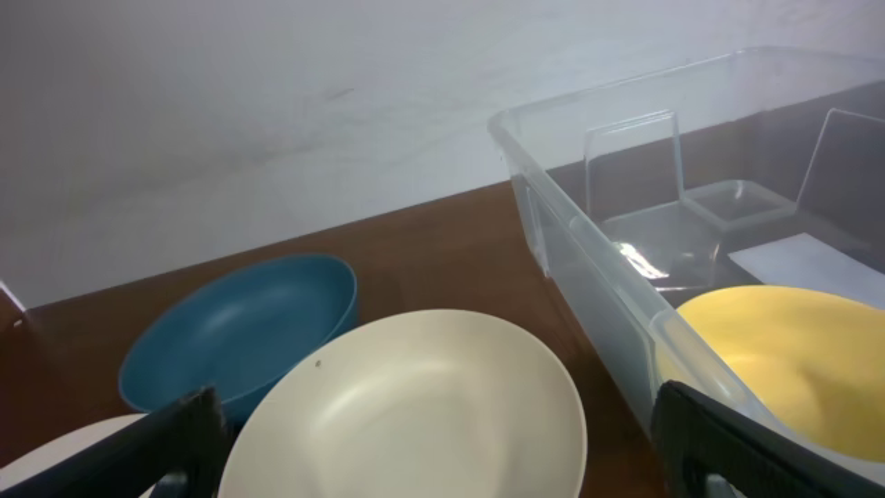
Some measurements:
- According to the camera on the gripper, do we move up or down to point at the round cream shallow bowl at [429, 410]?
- Down.
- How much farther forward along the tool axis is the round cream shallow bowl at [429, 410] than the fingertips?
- About 0.161 m.
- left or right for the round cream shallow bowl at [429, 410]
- Left.
